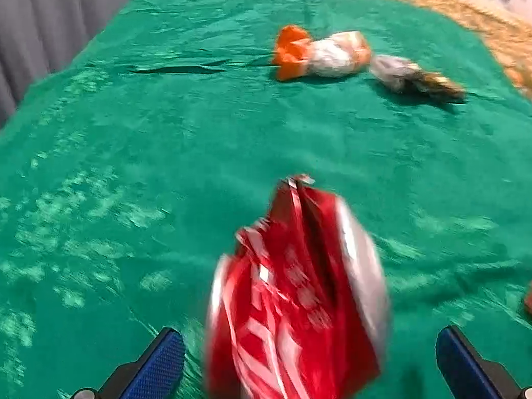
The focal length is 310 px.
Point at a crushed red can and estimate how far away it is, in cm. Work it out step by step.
Pixel: (297, 329)
Opposite edges: (215, 272), (382, 358)
Size in pixels = √((382 - 215)² + (358 - 272)²) = 188 px
True size ≈ 5.6 cm
Depth = focal length × true size / size in pixels = 310 × 5.6 / 188 = 9.2 cm
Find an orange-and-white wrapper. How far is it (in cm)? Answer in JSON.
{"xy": [321, 55], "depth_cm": 24.0}
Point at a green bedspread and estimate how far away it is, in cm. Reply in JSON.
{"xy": [156, 134], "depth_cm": 19.4}
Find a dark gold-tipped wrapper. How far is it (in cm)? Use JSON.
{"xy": [413, 78], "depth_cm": 24.1}
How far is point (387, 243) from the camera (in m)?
0.16
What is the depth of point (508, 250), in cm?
16.8
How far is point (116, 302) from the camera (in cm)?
12.6
